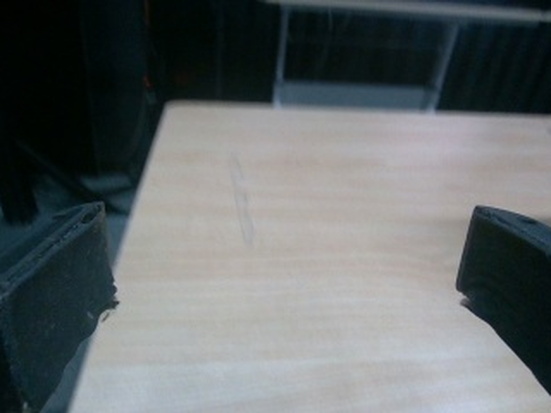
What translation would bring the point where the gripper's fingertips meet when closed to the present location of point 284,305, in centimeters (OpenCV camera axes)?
(0.3, 4.5, 8.6)

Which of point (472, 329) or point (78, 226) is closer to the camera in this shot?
point (78, 226)

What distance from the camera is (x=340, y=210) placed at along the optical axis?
11.70 inches

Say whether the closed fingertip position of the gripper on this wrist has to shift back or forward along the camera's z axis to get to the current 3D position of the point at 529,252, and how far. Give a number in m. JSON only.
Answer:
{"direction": "back", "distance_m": 0.037}

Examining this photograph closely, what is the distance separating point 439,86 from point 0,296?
6.548ft

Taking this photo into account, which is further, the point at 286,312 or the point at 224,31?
the point at 224,31

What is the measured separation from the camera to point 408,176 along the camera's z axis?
0.366 m

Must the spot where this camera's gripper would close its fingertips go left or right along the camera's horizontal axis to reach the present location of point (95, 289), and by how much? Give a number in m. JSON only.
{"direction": "left", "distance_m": 0.043}

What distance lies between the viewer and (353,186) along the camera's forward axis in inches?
13.25

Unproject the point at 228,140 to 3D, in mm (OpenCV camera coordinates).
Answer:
(-53, -73, 408)

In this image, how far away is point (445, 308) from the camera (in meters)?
0.211

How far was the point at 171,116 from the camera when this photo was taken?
1.541 feet

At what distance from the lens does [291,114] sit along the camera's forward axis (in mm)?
514

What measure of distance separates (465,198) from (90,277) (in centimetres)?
32.7

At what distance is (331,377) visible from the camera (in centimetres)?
16.4

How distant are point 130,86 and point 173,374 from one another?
138.3 centimetres

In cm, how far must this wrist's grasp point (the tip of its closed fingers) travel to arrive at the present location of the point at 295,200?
19.0

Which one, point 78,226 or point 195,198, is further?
point 195,198

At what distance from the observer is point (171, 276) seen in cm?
21.0

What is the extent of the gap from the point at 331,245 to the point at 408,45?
6.028 ft

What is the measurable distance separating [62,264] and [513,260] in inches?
3.61

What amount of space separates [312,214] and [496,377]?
0.152 meters

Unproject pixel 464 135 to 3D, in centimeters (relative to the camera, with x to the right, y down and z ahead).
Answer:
(24.2, -9.2, 49.7)

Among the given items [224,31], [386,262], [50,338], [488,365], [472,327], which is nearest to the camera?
[50,338]

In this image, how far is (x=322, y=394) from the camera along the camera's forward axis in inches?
6.16

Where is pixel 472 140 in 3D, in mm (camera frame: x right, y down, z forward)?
(244, -83, 481)

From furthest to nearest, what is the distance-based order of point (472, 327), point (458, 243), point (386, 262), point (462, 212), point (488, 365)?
point (462, 212) → point (458, 243) → point (386, 262) → point (472, 327) → point (488, 365)
